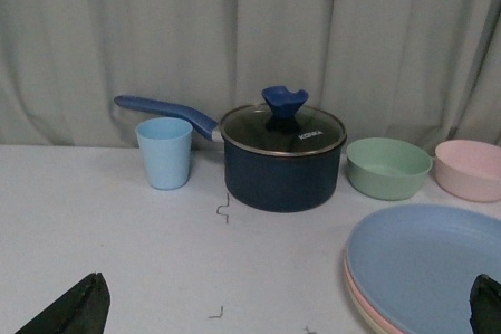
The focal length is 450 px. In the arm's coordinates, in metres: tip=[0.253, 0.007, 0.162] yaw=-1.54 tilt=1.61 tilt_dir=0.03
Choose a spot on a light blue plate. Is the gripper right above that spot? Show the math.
Light blue plate: at (416, 258)
Going straight down, the gripper lands: below the image
Offset right in the image ≈ 0.197 m
Offset up in the image ≈ 0.319 m
Image right, in the arm's axes = (cos(yaw), sin(yaw)) = (cos(-1.54), sin(-1.54)) = (0.031, -1.000)
Image up, in the arm's axes = (-sin(yaw), cos(yaw)) = (1.000, 0.031)
Move = offset right × image right + offset up × image up = 0.197 × (0.031, -1.000) + 0.319 × (1.000, 0.031) = (0.325, -0.187) m
Target = tip + move = (0.253, 0.007) + (0.325, -0.187) = (0.578, -0.180) m
Length of the move = √(0.325² + (-0.187)²) = 0.375 m
Lined up (within 0.02 m)? 0.375 ≥ 0.02, so no
